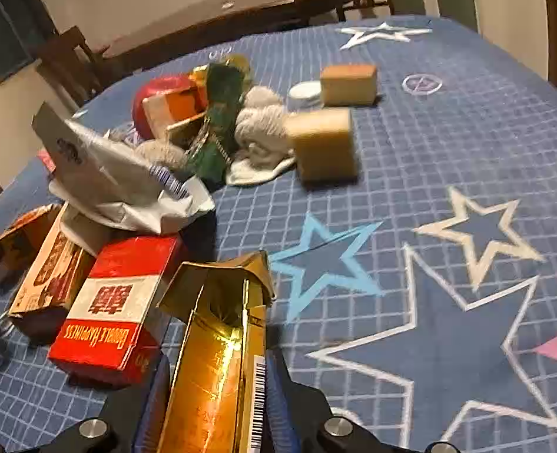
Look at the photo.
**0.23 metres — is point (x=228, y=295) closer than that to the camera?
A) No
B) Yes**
B

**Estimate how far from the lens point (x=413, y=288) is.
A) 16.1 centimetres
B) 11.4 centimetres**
A

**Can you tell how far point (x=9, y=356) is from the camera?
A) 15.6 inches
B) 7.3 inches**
B

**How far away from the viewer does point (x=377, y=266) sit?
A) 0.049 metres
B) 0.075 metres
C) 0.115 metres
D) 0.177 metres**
D

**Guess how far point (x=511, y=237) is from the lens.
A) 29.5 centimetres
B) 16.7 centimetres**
B

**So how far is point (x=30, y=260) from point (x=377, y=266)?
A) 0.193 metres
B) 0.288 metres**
B

